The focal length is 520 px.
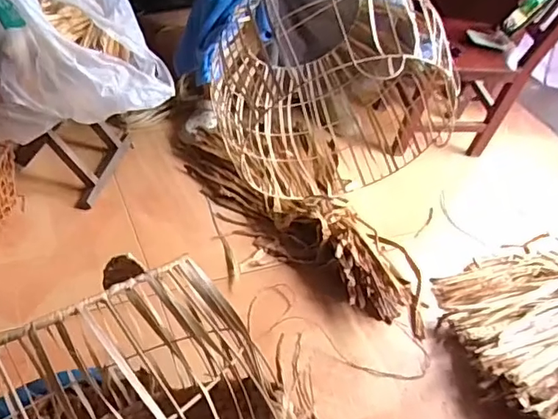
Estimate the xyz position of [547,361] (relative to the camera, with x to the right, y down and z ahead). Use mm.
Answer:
(550, 319, 1130)

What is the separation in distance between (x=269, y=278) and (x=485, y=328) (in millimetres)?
469

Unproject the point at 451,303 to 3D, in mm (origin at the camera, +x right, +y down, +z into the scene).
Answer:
(393, 221, 1245)

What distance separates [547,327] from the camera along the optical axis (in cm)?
117.5

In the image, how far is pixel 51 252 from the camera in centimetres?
113.3

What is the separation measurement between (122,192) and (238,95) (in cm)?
40.2

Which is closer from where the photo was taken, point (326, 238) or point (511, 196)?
point (326, 238)

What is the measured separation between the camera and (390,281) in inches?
46.72

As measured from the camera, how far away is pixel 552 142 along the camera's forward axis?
1.798 m

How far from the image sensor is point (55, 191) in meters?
1.294

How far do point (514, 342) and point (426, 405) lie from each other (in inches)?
9.11

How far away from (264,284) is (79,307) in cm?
81.8

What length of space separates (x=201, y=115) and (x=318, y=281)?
0.609m

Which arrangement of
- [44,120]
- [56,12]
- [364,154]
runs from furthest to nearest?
[364,154], [56,12], [44,120]

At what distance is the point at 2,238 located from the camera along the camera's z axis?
1.129m

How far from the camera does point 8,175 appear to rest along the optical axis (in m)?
1.136

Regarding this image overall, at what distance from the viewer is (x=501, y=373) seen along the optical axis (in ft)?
3.511

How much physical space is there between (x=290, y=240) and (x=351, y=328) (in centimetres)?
26.1

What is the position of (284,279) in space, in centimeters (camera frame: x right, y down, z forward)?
(1.0, 16.7, 121.4)

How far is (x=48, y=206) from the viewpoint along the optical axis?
1.244 metres

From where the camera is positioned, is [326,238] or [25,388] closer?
[25,388]

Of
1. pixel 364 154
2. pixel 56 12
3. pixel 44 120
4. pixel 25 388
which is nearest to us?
pixel 25 388

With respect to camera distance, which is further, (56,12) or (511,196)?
(511,196)
